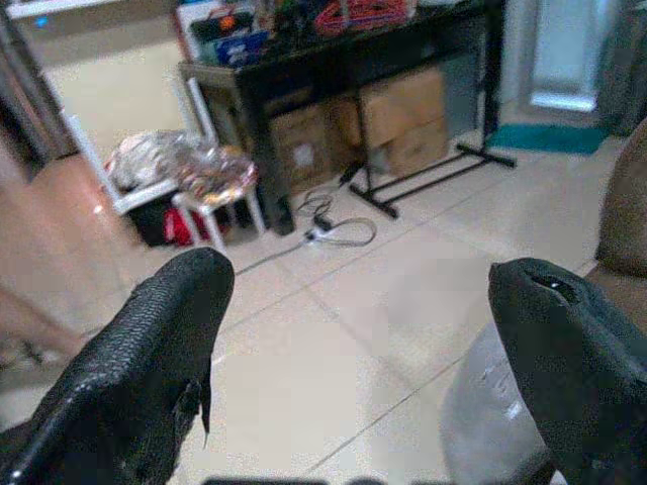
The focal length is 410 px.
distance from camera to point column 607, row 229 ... 690 millimeters
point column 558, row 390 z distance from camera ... 74 millimeters
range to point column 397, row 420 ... 949 millimeters
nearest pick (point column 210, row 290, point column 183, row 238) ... point column 210, row 290
